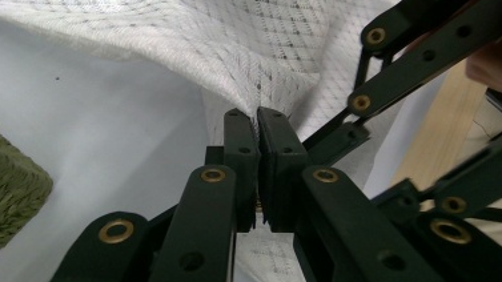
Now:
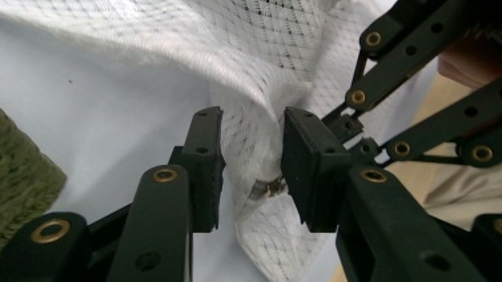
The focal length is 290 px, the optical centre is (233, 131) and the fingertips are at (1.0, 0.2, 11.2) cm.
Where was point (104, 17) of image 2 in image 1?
[83, 12]
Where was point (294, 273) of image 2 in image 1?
[295, 281]
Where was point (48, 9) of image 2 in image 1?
[25, 4]
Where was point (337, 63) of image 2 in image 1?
[346, 51]
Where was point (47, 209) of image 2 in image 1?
[34, 215]
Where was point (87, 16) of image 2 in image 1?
[65, 10]
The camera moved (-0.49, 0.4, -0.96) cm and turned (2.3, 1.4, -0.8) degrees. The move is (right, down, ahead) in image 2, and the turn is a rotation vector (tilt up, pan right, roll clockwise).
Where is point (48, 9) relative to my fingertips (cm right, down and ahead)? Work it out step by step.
Same point in image 1: (25, 4)
Lens distortion: small
With the camera's turn undone = (25, 4) rotated by (-2.3, -1.4, 0.8) degrees = (19, 13)
Shift in x = 19 - 48 = -29 px
Pixels from centre = 19 - 233 = -214 px
Depth = (focal length · move right - pixels from centre · move ahead) / shift = (290 · (-0.49) - (-214) · (-0.96)) / (-29) = (-142.1 - 205.44) / (-29) = -347.54 / (-29) = 12.0 cm
Right of the camera = (x - centre x) · depth / focal length = (48 - 233) · 12.0 / 290 = -7.7 cm
Down from the camera = (y - centre y) · depth / focal length = (9 - 131) · 12.0 / 290 = -5.0 cm
From the fingertips = (right, down, depth) - fingertips = (-7.7, -5.0, 12.0) - (1.0, 0.2, 11.2) = (-8.7, -5.2, 0.8) cm
Between the fingers? no
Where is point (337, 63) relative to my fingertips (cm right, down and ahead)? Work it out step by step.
Same point in image 1: (346, 51)
Lens distortion: small
With the camera's turn undone = (346, 51) rotated by (-2.3, -1.4, 0.8) degrees = (338, 66)
Shift in y = 66 - 63 = 3 px, too small to triangulate
Depth by eye ≈ 18.8 cm
Right of the camera = (x - centre x) · depth / focal length = (337 - 233) · 18.8 / 290 = 6.7 cm
Down from the camera = (y - centre y) · depth / focal length = (63 - 131) · 18.8 / 290 = -4.4 cm
From the fingertips = (right, down, depth) - fingertips = (6.7, -4.4, 18.8) - (1.0, 0.2, 11.2) = (5.7, -4.6, 7.6) cm
Between the fingers? no
